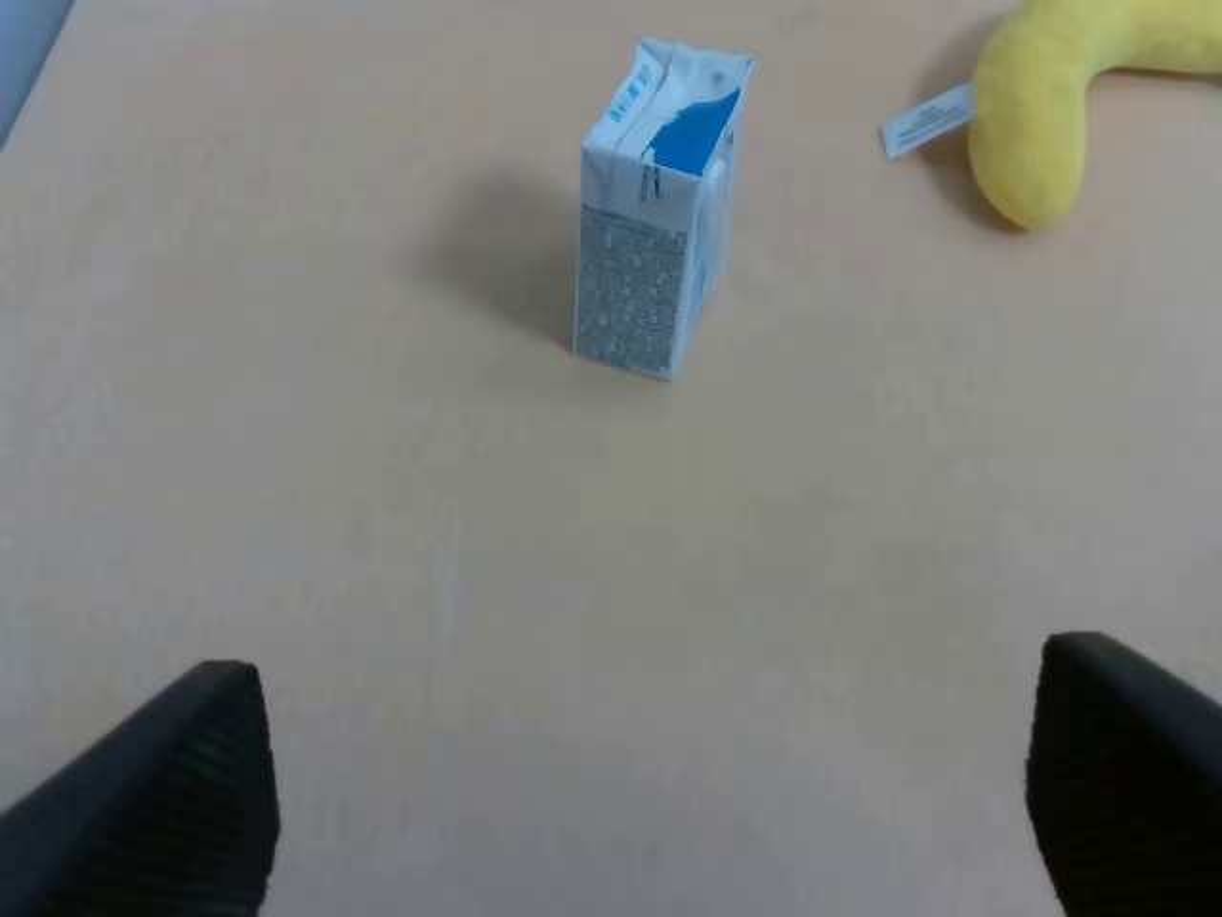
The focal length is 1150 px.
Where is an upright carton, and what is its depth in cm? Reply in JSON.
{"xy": [659, 218], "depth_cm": 27.8}
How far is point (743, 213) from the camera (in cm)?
37.2
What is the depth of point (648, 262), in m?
0.292
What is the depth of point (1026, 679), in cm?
28.9
